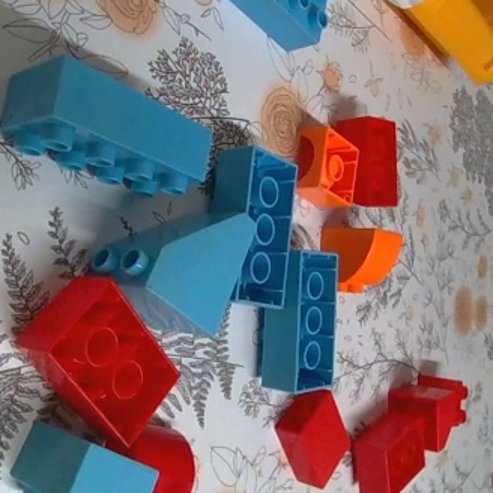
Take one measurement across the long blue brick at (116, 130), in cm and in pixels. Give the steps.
Actual size ~ 6.9 cm
Edges: (7, 89), (206, 164)
Size in the image = sqrt((206 - 7)**2 + (164 - 89)**2) = 213 px
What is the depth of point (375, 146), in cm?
31.5
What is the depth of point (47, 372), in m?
0.184
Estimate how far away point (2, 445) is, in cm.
18.4
